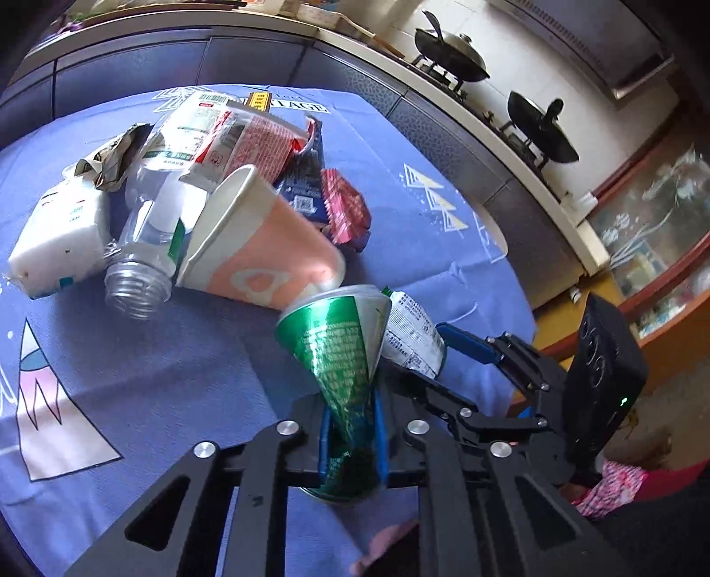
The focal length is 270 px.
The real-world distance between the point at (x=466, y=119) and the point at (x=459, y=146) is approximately 86 mm.
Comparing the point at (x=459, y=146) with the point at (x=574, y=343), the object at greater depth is the point at (x=459, y=146).
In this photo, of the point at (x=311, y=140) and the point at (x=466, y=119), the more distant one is the point at (x=466, y=119).
